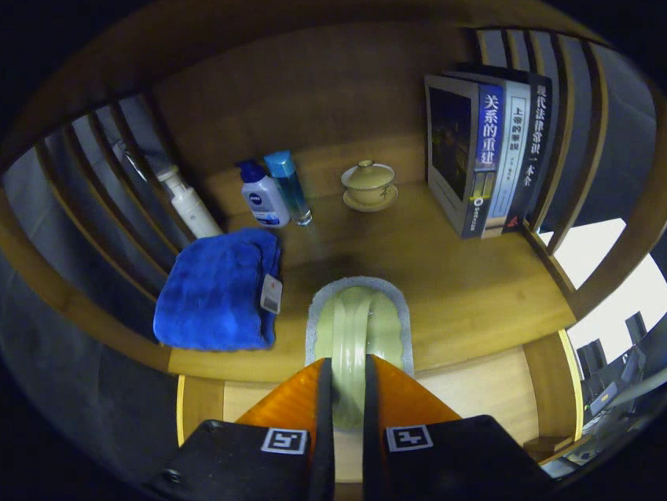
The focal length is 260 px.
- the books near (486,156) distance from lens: 23 cm
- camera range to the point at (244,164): 35 cm
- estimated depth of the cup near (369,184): 37 cm
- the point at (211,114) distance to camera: 33 cm
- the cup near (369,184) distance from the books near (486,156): 18 cm
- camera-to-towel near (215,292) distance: 27 cm
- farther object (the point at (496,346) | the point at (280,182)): the point at (280,182)
